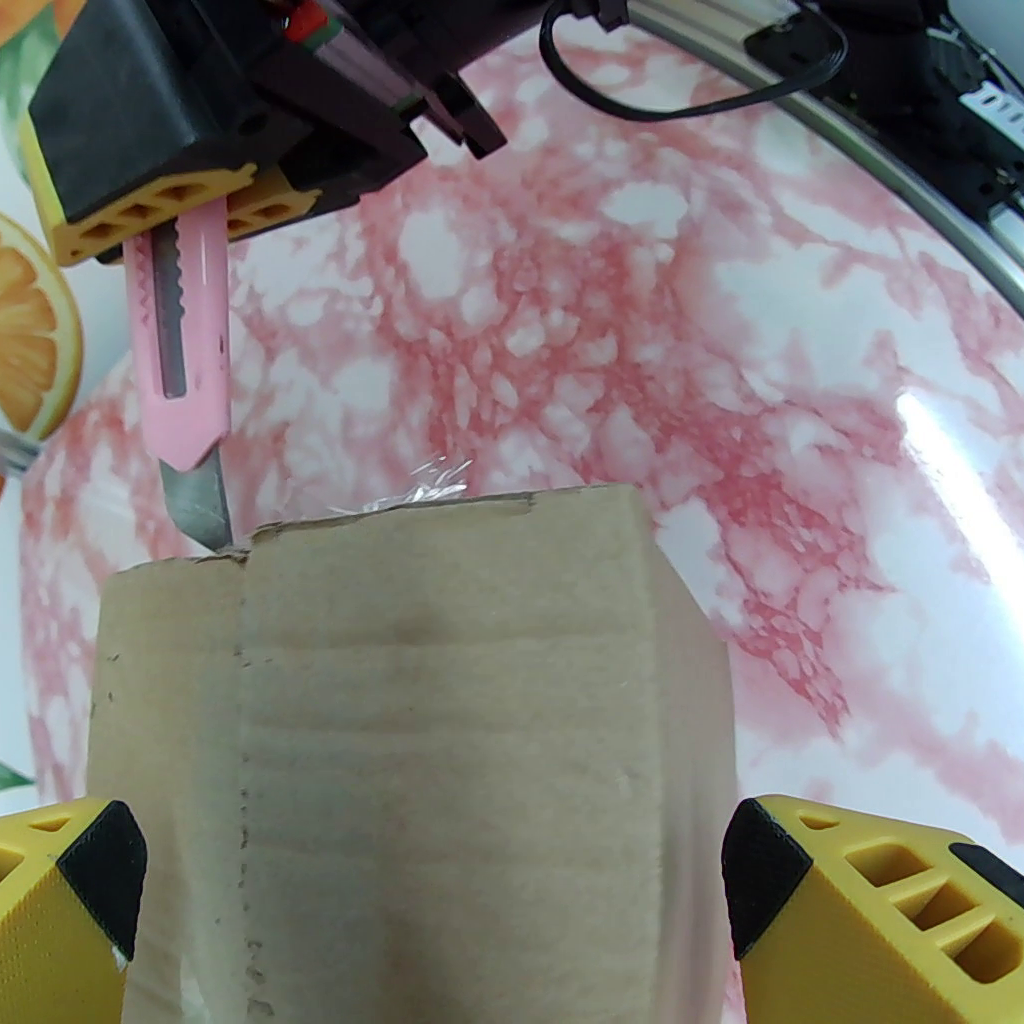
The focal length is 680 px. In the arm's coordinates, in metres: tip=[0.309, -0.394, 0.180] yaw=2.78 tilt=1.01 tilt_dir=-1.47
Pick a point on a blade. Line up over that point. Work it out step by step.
Blade: at (197, 509)
Where the gripper would land: (665, 783)
Offset right in the image ≈ -0.061 m
Offset up in the image ≈ 0.068 m
Image right, in the arm's axes = (cos(yaw), sin(yaw)) = (cos(2.78), sin(2.78)) = (-0.935, 0.354)
Image up, in the arm's axes = (-sin(yaw), cos(yaw)) = (-0.354, -0.935)
Move = offset right * image right + offset up * image up = -0.061 * (-0.935, 0.354) + 0.068 * (-0.354, -0.935) = (0.033, -0.085) m
New position = tip + move = (0.309, -0.394) + (0.033, -0.085) = (0.342, -0.479) m
Distance to move = sqrt(0.033^2 + (-0.085)^2) = 0.091 m
Already lined up (within 0.02 m)? 0.091 >= 0.02, so no
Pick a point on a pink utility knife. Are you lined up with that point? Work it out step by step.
Pink utility knife: at (184, 369)
Where the gripper would land: (665, 783)
Offset right in the image ≈ -0.049 m
Offset up in the image ≈ 0.092 m
Image right, in the arm's axes = (cos(yaw), sin(yaw)) = (cos(2.78), sin(2.78)) = (-0.935, 0.354)
Image up, in the arm's axes = (-sin(yaw), cos(yaw)) = (-0.354, -0.935)
Move = offset right * image right + offset up * image up = -0.049 * (-0.935, 0.354) + 0.092 * (-0.354, -0.935) = (0.013, -0.103) m
New position = tip + move = (0.309, -0.394) + (0.013, -0.103) = (0.322, -0.497) m
Distance to move = sqrt(0.013^2 + (-0.103)^2) = 0.104 m
Lined up (within 0.02 m)? 0.104 >= 0.02, so no
